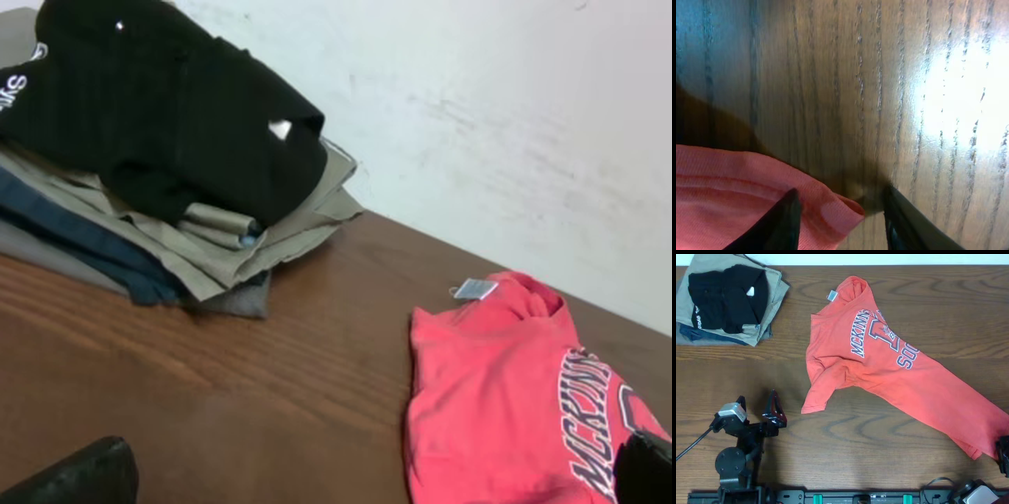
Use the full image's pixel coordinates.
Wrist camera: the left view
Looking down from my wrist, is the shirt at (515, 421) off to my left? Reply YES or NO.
NO
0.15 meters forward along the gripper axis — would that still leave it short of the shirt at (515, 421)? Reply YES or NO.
YES
